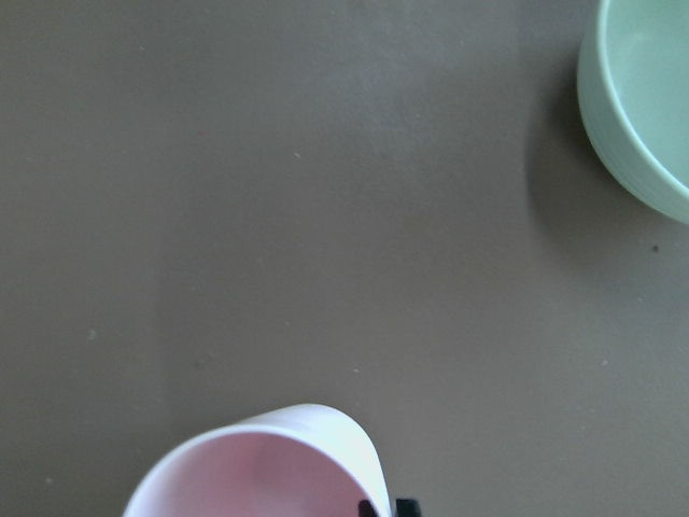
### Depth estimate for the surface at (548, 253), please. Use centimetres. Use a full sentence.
Seen from the camera, the surface at (548, 253) lies at a depth of 22.6 centimetres.

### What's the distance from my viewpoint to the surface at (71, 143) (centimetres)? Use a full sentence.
The depth of the surface at (71, 143) is 22.4 centimetres.

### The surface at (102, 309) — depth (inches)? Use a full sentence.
Along the camera's viewing axis, the surface at (102, 309) is 8.5 inches out.

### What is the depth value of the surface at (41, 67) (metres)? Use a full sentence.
Seen from the camera, the surface at (41, 67) lies at a depth of 0.228 metres.

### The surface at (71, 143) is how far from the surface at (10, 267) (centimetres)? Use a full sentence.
A string stretched from the surface at (10, 267) to the surface at (71, 143) would measure 6.1 centimetres.

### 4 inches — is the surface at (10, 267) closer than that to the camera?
No

